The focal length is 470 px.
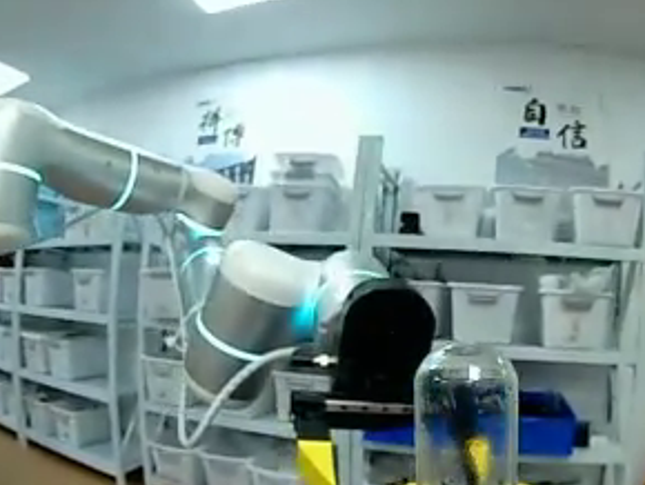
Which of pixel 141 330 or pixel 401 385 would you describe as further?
pixel 141 330

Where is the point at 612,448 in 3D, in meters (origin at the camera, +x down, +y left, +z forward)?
(0.828, -1.145, 1.497)

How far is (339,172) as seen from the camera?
227.7 cm

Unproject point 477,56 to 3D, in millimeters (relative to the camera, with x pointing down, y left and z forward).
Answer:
(-1087, -801, 2443)

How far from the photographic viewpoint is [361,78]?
2672mm

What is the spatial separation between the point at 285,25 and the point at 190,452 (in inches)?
92.22

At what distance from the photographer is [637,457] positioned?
1743 mm

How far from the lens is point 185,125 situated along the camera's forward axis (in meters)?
3.099

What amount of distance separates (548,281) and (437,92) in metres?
1.338

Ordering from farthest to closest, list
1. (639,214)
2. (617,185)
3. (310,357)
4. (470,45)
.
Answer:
(470,45) → (617,185) → (639,214) → (310,357)

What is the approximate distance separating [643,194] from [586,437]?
1.054m

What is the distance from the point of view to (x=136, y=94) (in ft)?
11.015

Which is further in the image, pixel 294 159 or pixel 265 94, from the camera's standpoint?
pixel 265 94

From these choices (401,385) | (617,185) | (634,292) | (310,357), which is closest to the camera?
(401,385)

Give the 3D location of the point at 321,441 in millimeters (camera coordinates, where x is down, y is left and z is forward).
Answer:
(114, 5, 258)

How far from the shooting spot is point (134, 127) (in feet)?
10.830

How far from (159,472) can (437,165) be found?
218.9 cm

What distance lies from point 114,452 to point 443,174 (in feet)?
7.828

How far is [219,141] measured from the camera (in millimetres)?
2967

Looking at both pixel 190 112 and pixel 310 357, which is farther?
pixel 190 112

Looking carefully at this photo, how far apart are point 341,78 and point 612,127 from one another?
157.0 centimetres

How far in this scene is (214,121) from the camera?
301.0 centimetres

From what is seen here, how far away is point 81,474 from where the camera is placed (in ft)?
7.853
